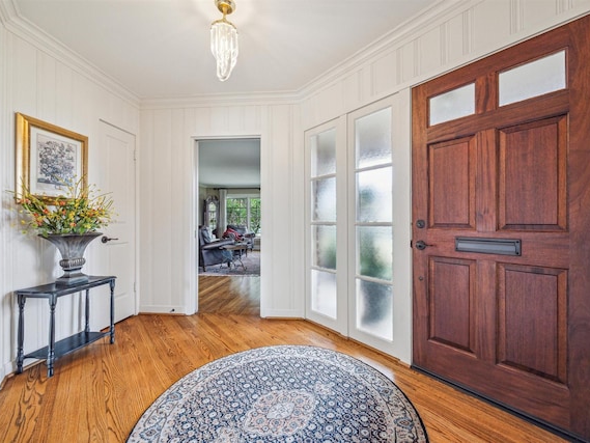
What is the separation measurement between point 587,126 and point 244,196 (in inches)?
414

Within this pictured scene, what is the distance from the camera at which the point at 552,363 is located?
4.70 ft

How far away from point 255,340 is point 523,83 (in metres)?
2.67

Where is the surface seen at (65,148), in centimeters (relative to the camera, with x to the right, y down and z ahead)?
(-197, -62, 254)

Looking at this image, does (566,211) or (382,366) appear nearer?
(566,211)

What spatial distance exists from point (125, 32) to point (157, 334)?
2602 mm

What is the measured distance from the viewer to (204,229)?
6.68 metres

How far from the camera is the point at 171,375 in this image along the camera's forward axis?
2.05 metres

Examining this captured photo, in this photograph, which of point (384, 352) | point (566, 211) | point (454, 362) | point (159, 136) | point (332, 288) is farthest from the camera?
point (159, 136)

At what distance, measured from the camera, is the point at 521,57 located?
5.07ft

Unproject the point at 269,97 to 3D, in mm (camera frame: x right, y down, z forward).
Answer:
(-288, -1398, 3245)

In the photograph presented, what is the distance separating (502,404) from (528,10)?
2.17 metres

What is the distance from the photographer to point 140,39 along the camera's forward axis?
91.5 inches

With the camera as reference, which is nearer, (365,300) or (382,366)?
(382,366)

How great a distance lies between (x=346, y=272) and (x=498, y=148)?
152 centimetres

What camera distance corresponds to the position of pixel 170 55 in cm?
254

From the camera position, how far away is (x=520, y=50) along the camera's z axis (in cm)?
155

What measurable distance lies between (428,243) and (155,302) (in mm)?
3068

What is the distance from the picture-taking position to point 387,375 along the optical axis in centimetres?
198

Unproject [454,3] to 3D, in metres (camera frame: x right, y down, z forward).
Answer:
(1.02, -1.38, 1.80)

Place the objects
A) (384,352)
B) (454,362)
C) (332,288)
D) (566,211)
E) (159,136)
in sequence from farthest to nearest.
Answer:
(159,136) → (332,288) → (384,352) → (454,362) → (566,211)

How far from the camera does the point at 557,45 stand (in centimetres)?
141
